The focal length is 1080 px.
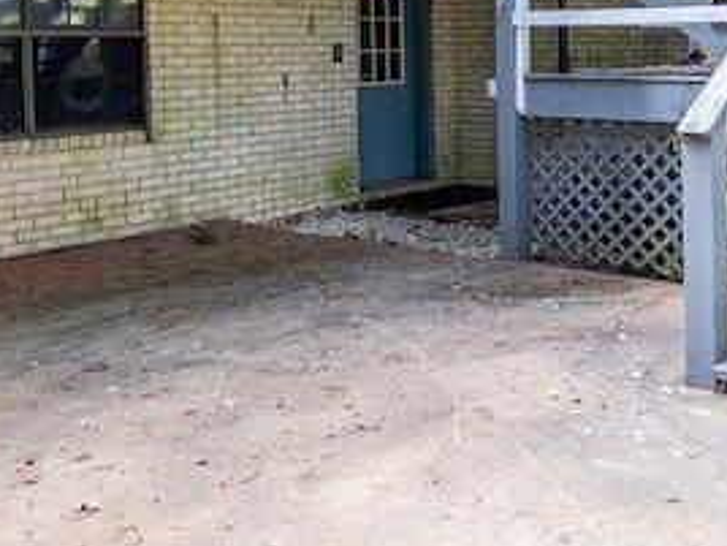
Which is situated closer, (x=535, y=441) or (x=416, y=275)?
(x=535, y=441)

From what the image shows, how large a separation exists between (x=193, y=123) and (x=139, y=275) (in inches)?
78.0

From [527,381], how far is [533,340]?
635 mm

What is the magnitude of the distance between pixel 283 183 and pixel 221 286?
2865 millimetres

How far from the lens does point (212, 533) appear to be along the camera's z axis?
3.23m

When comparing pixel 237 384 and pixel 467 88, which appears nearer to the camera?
pixel 237 384

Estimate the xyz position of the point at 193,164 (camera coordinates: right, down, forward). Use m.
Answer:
(-1.32, -0.86, 8.45)

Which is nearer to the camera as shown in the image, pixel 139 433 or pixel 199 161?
pixel 139 433

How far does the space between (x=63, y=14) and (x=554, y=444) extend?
16.8 feet

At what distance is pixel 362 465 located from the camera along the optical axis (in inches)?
145

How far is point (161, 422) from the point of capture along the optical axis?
4.18 meters

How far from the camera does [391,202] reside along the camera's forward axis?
10042mm

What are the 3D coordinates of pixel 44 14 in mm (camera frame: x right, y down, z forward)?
(-2175, -1763, 7323)

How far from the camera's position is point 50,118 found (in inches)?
294

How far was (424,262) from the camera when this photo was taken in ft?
23.2

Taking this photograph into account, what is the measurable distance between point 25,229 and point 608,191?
12.7 feet

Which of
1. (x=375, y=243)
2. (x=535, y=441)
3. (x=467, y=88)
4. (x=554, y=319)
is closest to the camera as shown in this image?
(x=535, y=441)

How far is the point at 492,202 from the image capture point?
390 inches

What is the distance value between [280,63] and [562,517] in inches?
254

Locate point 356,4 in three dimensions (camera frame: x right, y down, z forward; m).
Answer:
(-0.06, -2.50, 9.88)

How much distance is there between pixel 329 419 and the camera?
4.15 metres

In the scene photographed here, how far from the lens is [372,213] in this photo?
31.2 ft

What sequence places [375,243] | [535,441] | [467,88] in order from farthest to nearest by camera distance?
[467,88] > [375,243] > [535,441]
